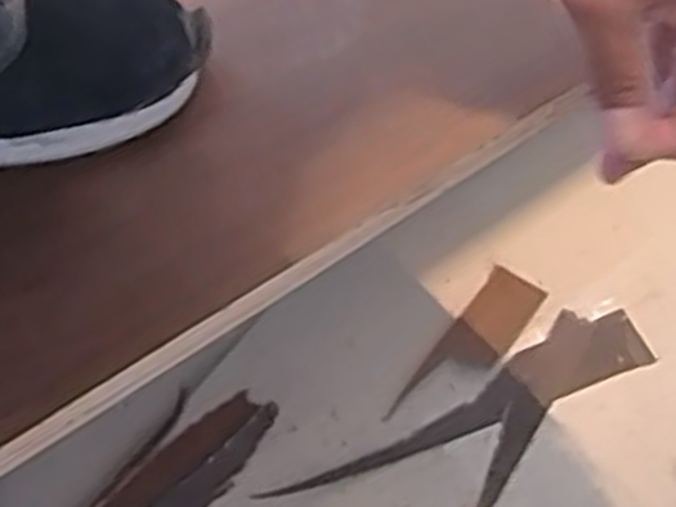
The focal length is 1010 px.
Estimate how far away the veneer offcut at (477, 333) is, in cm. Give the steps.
Edge pixels: (506, 268), (387, 420)
True span ≈ 15.0 cm
Span in the image = √((506 − 387)² + (420 − 268)²) = 193 px
Depth = focal length × true span / span in the image = 1010 × 15.0 / 193 = 78.5 cm
